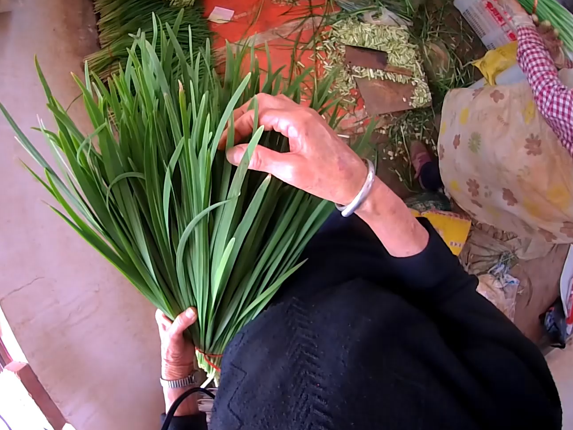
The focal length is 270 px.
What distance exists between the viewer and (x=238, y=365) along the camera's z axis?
24.6 cm

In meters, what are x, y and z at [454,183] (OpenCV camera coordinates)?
(0.604, -0.120, 0.827)

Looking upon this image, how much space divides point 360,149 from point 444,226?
1.701 feet

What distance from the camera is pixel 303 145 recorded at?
210 millimetres

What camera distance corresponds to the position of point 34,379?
1.228 ft

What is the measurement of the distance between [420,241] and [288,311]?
6.33 inches

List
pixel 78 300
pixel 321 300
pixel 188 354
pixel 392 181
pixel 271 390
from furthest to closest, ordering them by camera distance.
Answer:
1. pixel 392 181
2. pixel 78 300
3. pixel 188 354
4. pixel 321 300
5. pixel 271 390

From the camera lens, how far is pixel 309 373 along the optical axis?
18.7cm

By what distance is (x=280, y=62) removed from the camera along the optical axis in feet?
3.894

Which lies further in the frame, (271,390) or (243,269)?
(243,269)

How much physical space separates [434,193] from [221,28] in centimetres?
134.1

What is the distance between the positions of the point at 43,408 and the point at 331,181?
84.3 cm

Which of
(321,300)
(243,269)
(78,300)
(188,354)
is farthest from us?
(78,300)

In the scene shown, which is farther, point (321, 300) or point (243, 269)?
point (243, 269)

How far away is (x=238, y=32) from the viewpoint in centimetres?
119.6

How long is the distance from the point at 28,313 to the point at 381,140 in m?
1.514

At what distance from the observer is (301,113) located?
0.684 ft

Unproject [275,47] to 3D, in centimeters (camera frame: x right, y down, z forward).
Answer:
(-1.5, -83.1, 116.4)

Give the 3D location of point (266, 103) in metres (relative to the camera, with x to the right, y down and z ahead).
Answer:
(-0.015, -0.101, 0.232)

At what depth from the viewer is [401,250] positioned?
0.271 metres

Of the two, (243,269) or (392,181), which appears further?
(392,181)

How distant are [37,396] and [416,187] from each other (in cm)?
166.3

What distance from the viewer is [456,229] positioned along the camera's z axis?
966mm
